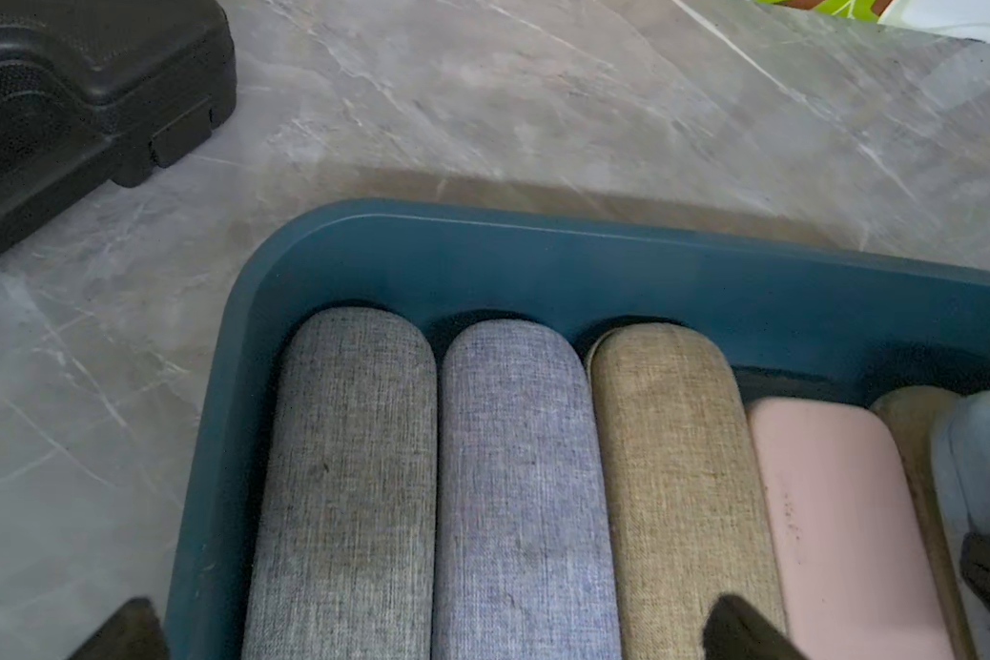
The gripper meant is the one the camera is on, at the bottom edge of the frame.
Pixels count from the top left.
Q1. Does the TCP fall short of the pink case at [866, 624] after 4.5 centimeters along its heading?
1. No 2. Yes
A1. 2.

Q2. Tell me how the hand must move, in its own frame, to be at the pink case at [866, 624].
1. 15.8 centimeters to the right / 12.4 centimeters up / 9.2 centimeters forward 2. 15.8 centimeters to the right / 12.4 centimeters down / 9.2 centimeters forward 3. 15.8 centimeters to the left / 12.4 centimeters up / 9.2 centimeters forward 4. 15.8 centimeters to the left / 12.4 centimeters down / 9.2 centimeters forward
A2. 2.

